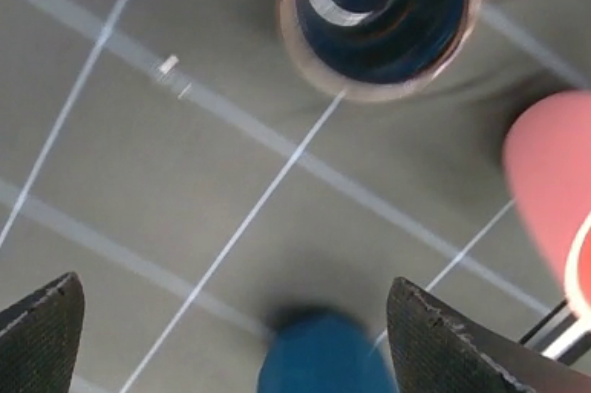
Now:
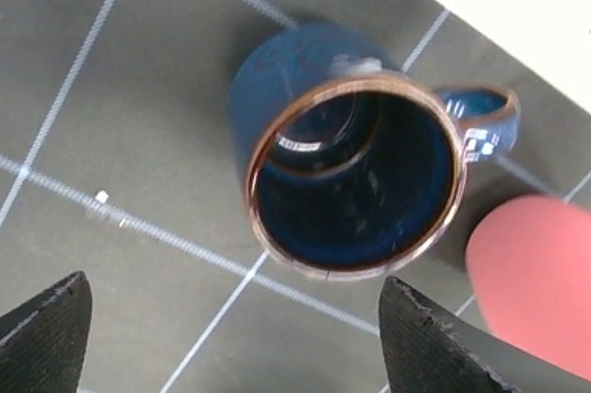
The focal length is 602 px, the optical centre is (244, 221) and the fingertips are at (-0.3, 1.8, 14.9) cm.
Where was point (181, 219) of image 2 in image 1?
[238, 88]
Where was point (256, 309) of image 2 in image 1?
[301, 192]
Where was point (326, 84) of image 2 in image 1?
out of view
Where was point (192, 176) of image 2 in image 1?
[250, 47]
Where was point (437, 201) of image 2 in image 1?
[452, 31]
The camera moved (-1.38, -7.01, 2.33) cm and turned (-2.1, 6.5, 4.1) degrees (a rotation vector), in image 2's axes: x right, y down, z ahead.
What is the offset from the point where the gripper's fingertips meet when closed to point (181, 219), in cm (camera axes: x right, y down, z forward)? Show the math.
Match in image 1: (238, 88)
Lens distortion: small
Corrected for the turn = (238, 88) rotated by (2.1, -6.5, -4.1) degrees = (159, 67)
Shift in y = 67 - 219 = -152 px
Pixels from centre = 67 - 221 = -154 px
Depth = (focal length × move down - pixels from centre × move ahead) / shift = (602 × (-7.01) - (-154) × 2.33) / (-152) = (-4220.02 - (-358.82)) / (-152) = -3861.2 / (-152) = 25.4 cm
Right of the camera = (x - centre x) × depth / focal length = (181 - 244) × 25.4 / 602 = -2.7 cm
Down from the camera = (y - centre y) × depth / focal length = (219 - 221) × 25.4 / 602 = -0.1 cm
Offset = (right, down, depth) - fingertips = (-2.7, -0.1, 25.4) - (-0.3, 1.8, 14.9) = (-2.4, -1.9, 10.5) cm
Would the fingertips close on that exact spot? no
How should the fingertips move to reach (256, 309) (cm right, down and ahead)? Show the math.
Match in image 1: (301, 192)
Lens distortion: small
Corrected for the turn = (301, 192) rotated by (2.1, -6.5, -4.1) degrees = (230, 168)
Shift in y = 168 - 309 = -141 px
Pixels from centre = 168 - 221 = -53 px
Depth = (focal length × move down - pixels from centre × move ahead) / shift = (602 × (-7.01) - (-53) × 2.33) / (-141) = (-4220.02 - (-123.49)) / (-141) = -4096.53 / (-141) = 29.1 cm
Right of the camera = (x - centre x) × depth / focal length = (256 - 244) × 29.1 / 602 = 0.6 cm
Down from the camera = (y - centre y) × depth / focal length = (309 - 221) × 29.1 / 602 = 4.3 cm
Offset = (right, down, depth) - fingertips = (0.6, 4.3, 29.1) - (-0.3, 1.8, 14.9) = (0.9, 2.5, 14.2) cm
Would the fingertips close on that exact spot? no
